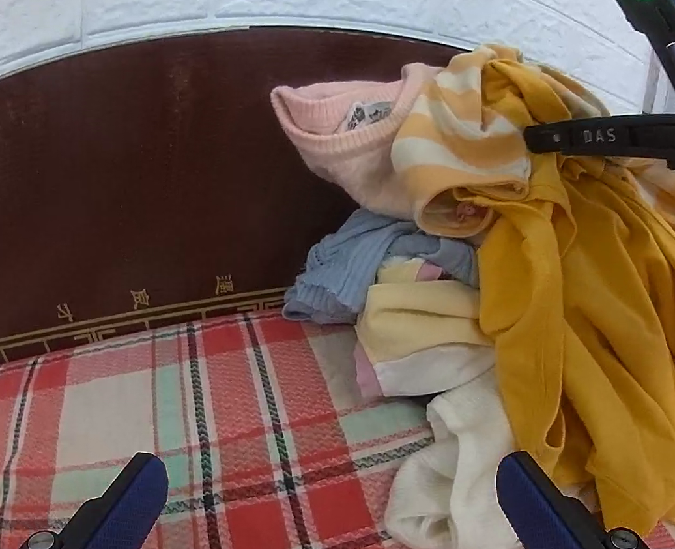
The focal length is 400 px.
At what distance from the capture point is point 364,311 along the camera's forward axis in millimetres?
245

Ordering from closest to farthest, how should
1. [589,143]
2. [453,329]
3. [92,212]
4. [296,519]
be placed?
[589,143]
[296,519]
[453,329]
[92,212]

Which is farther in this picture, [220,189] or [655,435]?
[220,189]

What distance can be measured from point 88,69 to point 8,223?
0.136 metres

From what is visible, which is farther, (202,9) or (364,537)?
(202,9)

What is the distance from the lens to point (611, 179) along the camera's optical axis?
229 millimetres

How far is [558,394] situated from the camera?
180 millimetres

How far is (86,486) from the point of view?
192 mm

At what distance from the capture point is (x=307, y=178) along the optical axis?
1.056 feet

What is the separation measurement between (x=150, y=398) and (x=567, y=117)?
0.347m

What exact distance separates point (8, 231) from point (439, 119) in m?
0.331

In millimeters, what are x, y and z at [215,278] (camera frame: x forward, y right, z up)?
(336, -104, -2)

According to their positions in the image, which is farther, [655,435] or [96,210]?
[96,210]

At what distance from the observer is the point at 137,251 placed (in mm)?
299

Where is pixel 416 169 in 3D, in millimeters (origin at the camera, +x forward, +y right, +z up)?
(228, 45, 62)

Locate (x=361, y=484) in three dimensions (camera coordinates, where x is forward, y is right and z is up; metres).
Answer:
(0.217, 0.015, -0.124)

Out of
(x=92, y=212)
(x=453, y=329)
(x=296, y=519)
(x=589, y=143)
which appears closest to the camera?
(x=589, y=143)

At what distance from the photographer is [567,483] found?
7.36 inches

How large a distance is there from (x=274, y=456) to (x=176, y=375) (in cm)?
10.2

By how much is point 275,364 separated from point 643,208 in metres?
0.298

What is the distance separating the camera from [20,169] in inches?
9.01

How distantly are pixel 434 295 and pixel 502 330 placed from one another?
0.046 m

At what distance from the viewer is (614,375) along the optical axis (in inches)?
7.84
